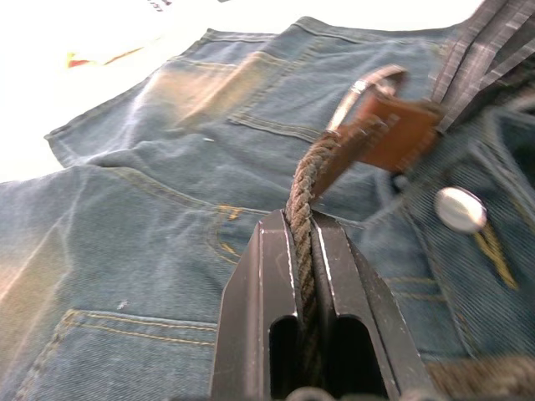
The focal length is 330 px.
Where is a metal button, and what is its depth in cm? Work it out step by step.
Pixel: (461, 210)
Endpoints: (436, 194), (483, 226)
Span in the image = √((483 − 436)² + (226 − 194)²) = 57 px
Real span ≈ 2.1 cm
Distance = focal length × real span ÷ span in the image = 330 × 2.1 ÷ 57 = 12.2 cm
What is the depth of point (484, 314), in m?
0.109
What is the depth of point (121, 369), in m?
0.157
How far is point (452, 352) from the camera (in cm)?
11.3
